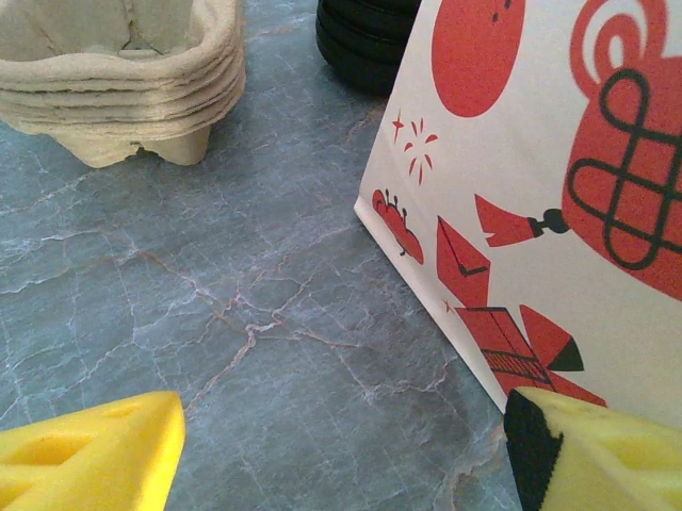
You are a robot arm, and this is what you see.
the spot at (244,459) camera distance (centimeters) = 15
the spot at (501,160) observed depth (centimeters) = 12
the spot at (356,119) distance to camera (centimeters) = 24
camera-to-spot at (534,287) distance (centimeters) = 12
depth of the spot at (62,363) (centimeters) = 16
